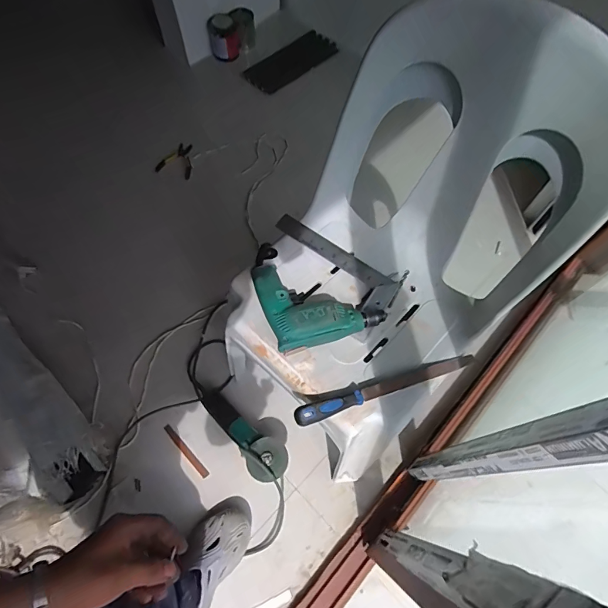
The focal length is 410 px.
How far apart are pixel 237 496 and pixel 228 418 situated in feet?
0.640

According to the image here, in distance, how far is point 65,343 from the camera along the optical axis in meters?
1.147

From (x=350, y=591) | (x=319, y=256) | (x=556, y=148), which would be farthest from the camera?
(x=350, y=591)

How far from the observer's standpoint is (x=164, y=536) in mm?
424

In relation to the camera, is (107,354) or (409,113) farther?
(409,113)

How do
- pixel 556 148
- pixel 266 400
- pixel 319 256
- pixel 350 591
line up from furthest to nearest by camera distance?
pixel 266 400, pixel 350 591, pixel 319 256, pixel 556 148

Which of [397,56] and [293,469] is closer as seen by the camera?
[397,56]

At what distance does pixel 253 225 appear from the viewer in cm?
149.8

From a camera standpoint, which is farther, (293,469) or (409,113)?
(409,113)

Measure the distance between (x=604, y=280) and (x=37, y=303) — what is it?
5.987 feet

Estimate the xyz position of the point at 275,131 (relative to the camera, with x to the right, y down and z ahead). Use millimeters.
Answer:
(-109, -662, 1557)

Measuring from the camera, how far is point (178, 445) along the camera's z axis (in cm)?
105.8

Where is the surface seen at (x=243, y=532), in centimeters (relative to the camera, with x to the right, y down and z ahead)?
(-13.9, 52.1, 92.6)

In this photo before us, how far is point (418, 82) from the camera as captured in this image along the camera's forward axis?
1.984ft

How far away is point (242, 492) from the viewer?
101.6 centimetres

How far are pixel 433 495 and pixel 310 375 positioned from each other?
604 millimetres

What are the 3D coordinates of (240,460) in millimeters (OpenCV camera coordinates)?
(-163, 404, 1046)

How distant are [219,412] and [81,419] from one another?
0.357 m

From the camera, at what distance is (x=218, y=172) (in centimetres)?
151.1

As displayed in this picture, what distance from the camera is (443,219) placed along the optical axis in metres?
0.714

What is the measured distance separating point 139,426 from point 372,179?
122.4 centimetres

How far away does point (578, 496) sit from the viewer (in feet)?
3.428

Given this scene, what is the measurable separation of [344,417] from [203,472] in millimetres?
592
